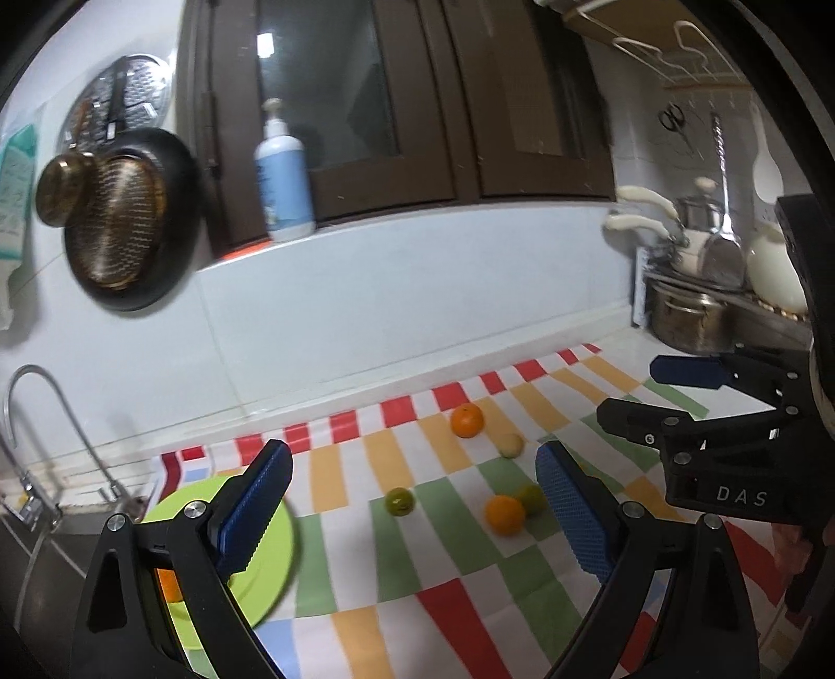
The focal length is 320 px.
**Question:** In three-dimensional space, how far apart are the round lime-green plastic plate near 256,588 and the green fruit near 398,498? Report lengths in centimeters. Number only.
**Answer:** 15.7

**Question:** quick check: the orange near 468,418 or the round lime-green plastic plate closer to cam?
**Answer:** round lime-green plastic plate

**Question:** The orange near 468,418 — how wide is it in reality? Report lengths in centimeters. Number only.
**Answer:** 4.1

